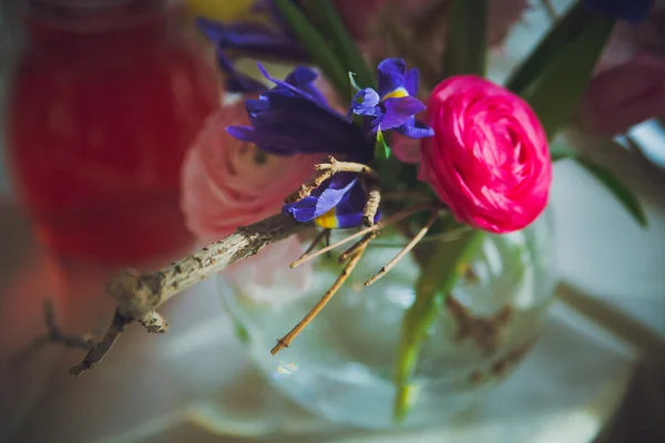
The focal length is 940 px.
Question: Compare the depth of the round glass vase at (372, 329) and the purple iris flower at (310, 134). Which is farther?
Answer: the round glass vase

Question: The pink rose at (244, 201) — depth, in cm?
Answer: around 38.9 cm

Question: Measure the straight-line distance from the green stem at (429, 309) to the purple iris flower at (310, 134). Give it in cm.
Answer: around 10.8 cm

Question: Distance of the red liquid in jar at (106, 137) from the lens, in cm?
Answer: around 52.3 cm

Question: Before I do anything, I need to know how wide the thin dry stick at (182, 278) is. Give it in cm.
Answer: around 0.9 cm

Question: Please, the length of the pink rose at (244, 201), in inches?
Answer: around 3.3 in

